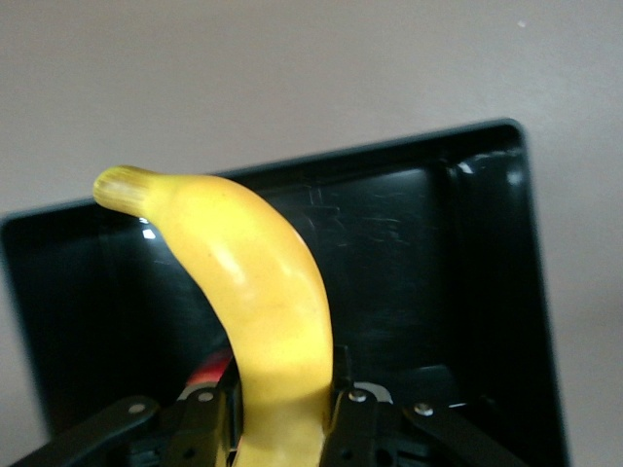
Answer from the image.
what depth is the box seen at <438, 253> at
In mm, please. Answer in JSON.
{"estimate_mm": 320}
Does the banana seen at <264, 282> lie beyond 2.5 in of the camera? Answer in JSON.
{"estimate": true}
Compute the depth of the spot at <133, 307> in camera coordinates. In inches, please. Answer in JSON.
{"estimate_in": 12.7}
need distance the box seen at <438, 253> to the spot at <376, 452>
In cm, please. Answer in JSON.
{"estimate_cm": 25.1}
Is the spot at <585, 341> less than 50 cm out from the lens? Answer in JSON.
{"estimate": true}
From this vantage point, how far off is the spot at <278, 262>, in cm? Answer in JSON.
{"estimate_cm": 12.2}
